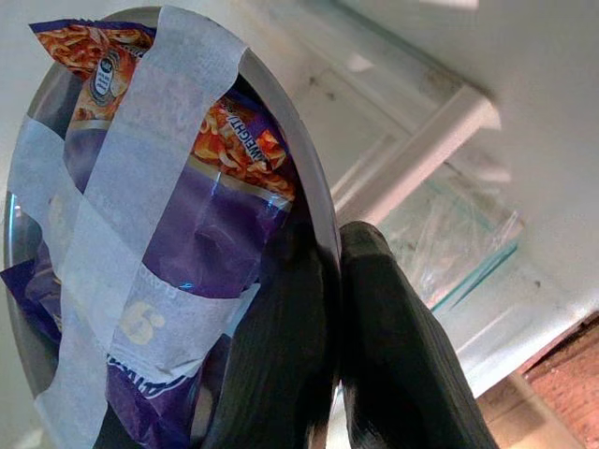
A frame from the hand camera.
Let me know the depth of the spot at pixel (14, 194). 6.6 in.
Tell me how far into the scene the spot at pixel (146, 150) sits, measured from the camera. 4.0 in.
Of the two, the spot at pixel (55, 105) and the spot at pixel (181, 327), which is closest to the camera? The spot at pixel (181, 327).
